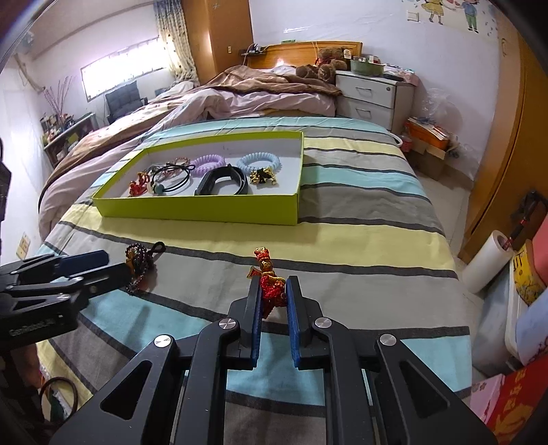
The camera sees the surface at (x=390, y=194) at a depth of 8.0in.
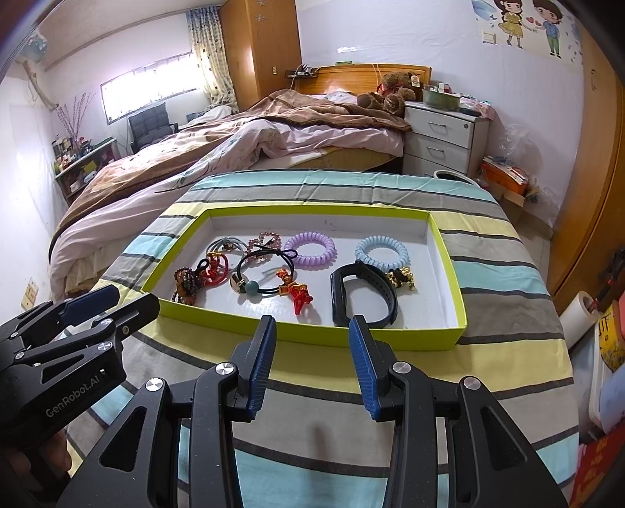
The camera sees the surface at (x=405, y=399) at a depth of 2.4in.
